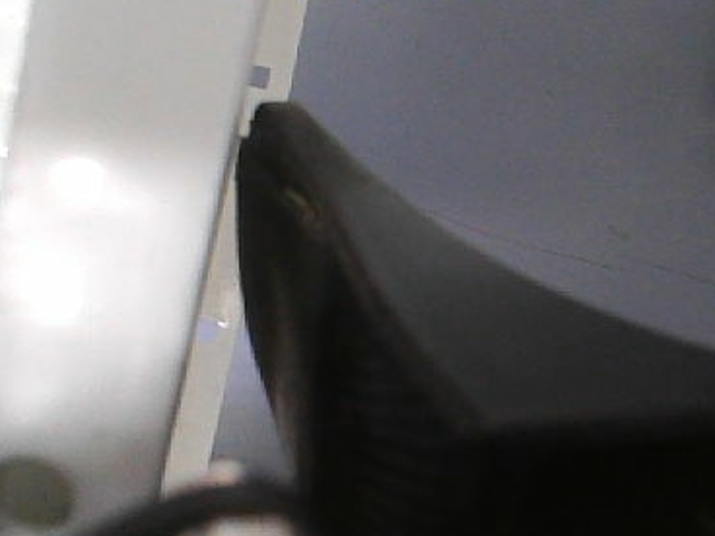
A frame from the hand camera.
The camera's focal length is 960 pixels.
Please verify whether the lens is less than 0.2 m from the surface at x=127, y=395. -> Yes.
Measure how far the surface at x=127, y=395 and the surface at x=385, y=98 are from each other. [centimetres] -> The distance is about 100.7 cm.
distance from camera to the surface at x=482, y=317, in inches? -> 2.9 in or so.
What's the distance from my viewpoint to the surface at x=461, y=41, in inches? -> About 43.4 in.
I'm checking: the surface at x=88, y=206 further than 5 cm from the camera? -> Yes.
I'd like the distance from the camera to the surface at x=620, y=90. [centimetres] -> Around 108.4 cm.
